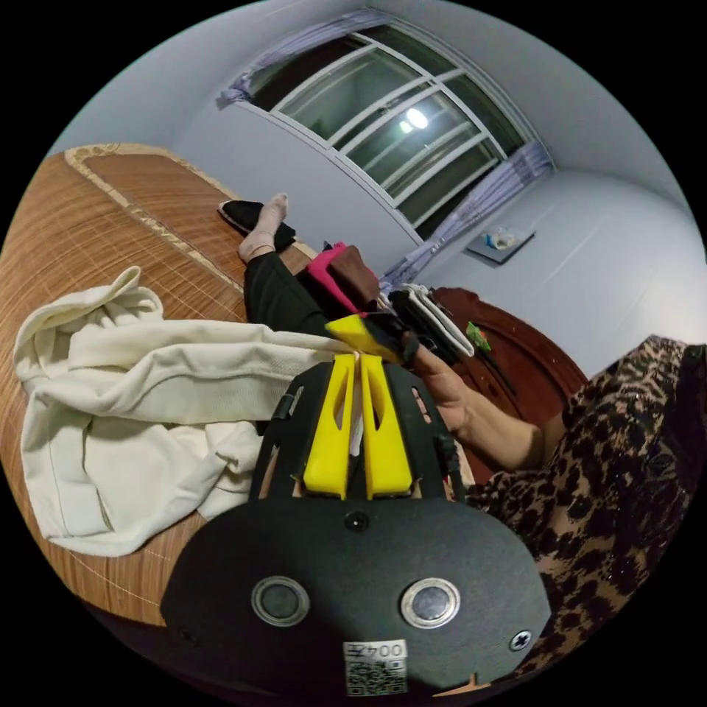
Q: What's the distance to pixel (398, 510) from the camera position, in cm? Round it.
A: Pixel (398, 510) sits about 5 cm away.
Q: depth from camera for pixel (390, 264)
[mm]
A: It's about 2392 mm away.
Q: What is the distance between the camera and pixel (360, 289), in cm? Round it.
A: 82 cm, roughly.
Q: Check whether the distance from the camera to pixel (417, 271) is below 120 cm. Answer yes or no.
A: no
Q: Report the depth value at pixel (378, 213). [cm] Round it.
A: About 201 cm.
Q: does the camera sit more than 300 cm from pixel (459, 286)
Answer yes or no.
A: no
